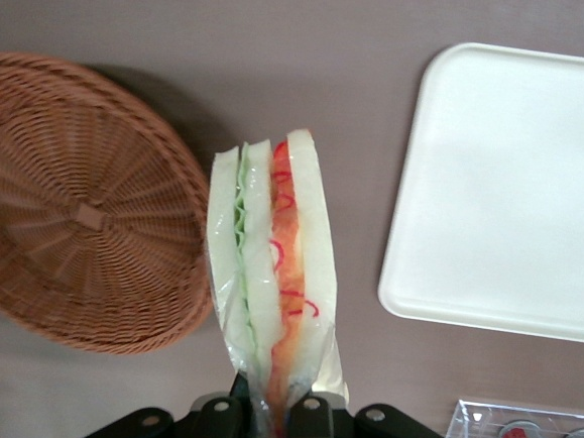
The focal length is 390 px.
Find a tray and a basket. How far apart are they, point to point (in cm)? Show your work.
Tray: at (524, 193), depth: about 36.0 cm
Basket: at (91, 202), depth: about 38.3 cm
Offset in the image plane: about 41.6 cm
Depth offset = 38.3 - 36.0 = 2.3 cm
Distance = sqrt(offset in the image plane^2 + depth offset^2) = sqrt(41.6^2 + 2.3^2) = 41.7 cm
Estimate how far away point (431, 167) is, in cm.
35.6
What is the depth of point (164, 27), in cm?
32.2
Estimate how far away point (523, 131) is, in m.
0.34
